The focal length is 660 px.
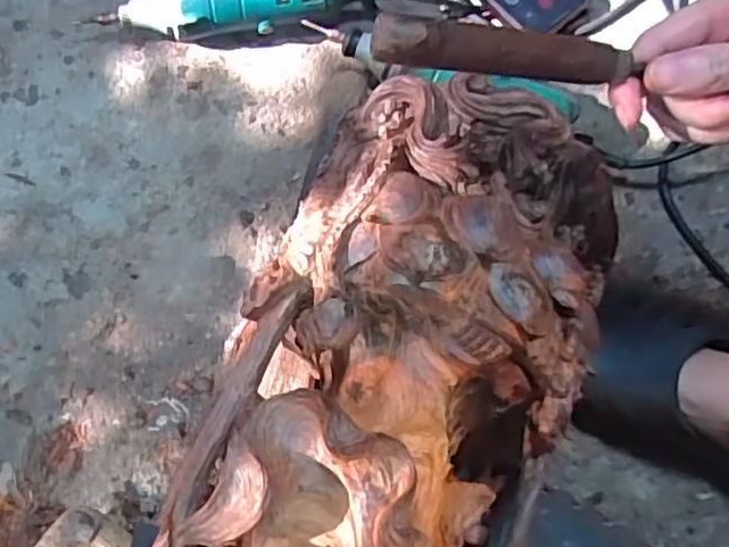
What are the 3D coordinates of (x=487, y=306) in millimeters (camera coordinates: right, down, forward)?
(55, 17, 339)

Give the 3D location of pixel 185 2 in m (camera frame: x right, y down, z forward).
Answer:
(-0.156, -0.229, 0.553)

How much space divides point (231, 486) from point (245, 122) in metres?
0.379

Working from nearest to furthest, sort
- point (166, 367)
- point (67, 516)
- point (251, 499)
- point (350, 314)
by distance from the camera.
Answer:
1. point (251, 499)
2. point (350, 314)
3. point (67, 516)
4. point (166, 367)

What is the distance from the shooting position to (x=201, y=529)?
271 millimetres

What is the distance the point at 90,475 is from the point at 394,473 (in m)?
0.290

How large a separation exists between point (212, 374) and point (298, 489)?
24.3 centimetres

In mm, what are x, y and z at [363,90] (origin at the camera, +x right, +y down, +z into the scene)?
(-7, -153, 575)

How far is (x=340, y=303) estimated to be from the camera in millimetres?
325

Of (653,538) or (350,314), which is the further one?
(653,538)

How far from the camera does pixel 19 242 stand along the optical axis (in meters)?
0.515

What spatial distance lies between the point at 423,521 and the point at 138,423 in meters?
0.259

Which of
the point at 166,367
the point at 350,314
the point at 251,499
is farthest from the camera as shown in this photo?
the point at 166,367

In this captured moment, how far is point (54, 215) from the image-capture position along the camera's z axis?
0.530 metres

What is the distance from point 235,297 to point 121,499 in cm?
18.1

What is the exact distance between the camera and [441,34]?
0.309m

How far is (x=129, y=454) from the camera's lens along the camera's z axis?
18.87 inches

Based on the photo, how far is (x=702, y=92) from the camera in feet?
1.129

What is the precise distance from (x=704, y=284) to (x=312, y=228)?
1.263ft

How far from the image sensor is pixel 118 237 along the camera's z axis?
0.535 meters

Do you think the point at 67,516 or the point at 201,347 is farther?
the point at 201,347

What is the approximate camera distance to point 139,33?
58.4cm

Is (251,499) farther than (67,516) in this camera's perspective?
No
